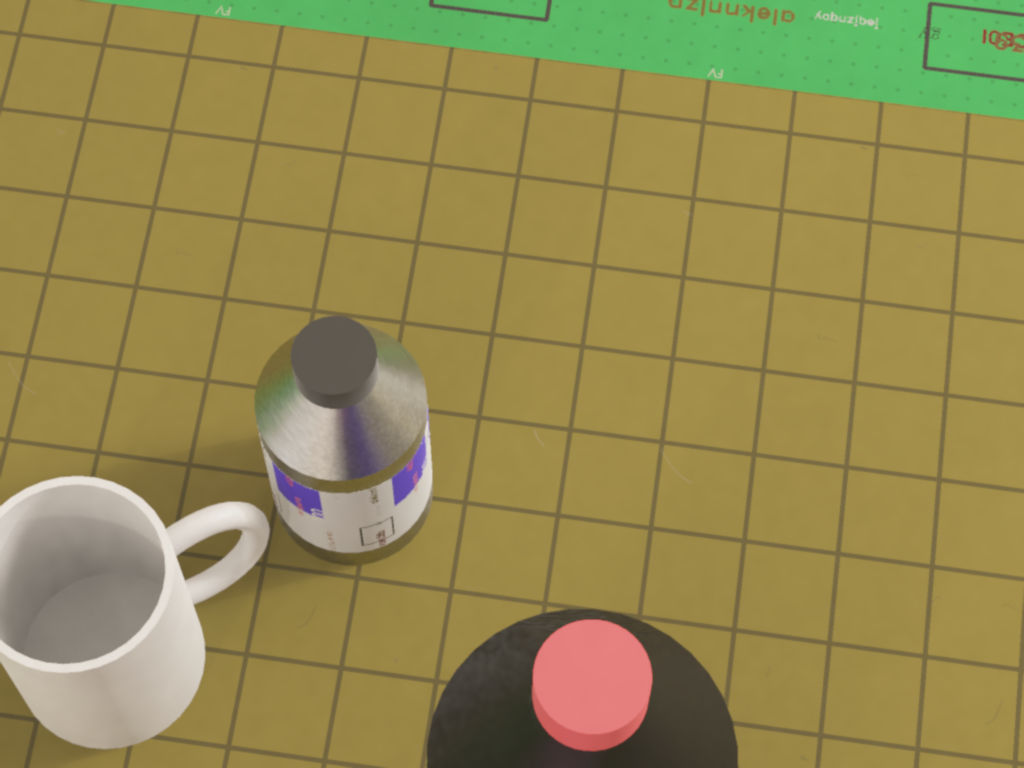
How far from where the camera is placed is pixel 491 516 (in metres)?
0.968

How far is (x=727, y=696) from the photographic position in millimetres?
940

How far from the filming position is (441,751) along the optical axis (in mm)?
684

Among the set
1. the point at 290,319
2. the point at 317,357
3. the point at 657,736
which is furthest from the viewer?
the point at 290,319

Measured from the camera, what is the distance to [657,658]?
67.2 centimetres

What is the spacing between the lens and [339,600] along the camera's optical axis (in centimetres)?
95.4

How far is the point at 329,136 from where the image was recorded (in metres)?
1.036

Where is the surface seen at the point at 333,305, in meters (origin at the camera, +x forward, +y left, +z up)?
(1.005, 0.073, 0.032)

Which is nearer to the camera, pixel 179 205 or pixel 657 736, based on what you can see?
pixel 657 736

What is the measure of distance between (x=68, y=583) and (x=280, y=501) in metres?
0.092

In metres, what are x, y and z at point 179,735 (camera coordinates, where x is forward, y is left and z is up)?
(0.932, 0.126, -0.133)

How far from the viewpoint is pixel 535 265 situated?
3.322 feet

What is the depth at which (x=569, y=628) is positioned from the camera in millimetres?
625

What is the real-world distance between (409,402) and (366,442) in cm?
2.3

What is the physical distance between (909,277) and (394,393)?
25.2 centimetres

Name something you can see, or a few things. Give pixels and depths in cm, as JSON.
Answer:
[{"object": "mug", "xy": [101, 598], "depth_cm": 95.0}]

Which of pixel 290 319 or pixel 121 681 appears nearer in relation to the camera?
pixel 121 681

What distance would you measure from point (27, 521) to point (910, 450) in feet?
1.143
